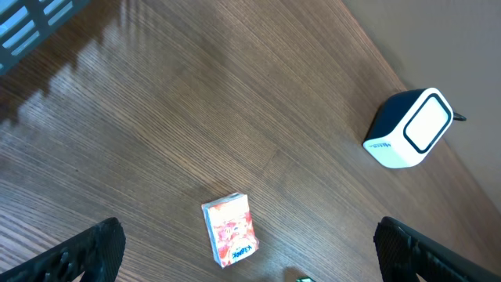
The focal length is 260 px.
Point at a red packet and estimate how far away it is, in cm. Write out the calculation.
Location: (227, 212)
Edges: (223, 198), (238, 260)
Span in pixels = √((238 − 223)² + (260 − 198)²) = 64 px
Actual span ≈ 7.5 cm
Distance from the camera = focal length × actual span ÷ span in pixels = 260 × 7.5 ÷ 64 = 30.5 cm
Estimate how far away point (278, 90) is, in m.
0.366
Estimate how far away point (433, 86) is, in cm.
48.3
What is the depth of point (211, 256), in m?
0.313
